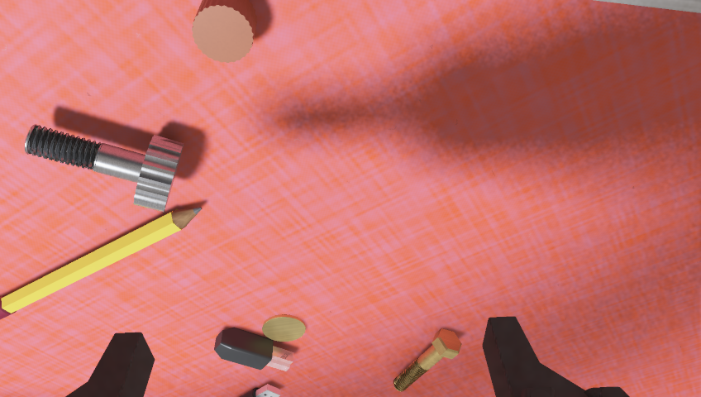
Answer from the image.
Tell me the distance from the viewpoint to the plug near (251, 350). No need to be exact.
12 inches

does point (197, 175) sit further than 20 inches away from the lens
No

Give me the depth of the cap near (225, 29). No need to be exact.
7 inches

Give me the range from the camera to the coin near (283, 327). No need to be exact.
12 inches

Which has the lower depth value, the pencil near (97, 260) or the bolt near (114, 161)?
The bolt

How much distance separates the camera from point (309, 236)? No need to be exact.
10 inches

Let me know whether point (498, 254) is farther from the camera than 21 inches.
No

